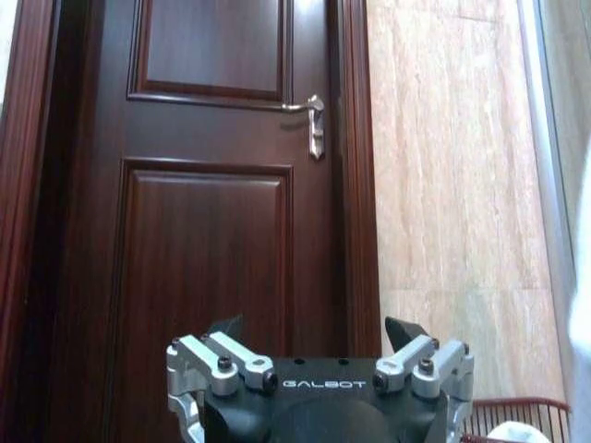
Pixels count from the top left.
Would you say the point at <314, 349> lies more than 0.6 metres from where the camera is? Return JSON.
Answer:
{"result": true}
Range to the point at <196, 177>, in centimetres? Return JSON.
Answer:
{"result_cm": 80.3}
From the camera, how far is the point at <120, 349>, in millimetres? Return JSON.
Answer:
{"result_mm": 715}
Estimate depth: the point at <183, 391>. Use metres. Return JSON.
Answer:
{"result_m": 0.156}
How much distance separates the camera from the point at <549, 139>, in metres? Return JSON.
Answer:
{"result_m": 0.848}
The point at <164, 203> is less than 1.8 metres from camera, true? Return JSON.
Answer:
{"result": true}
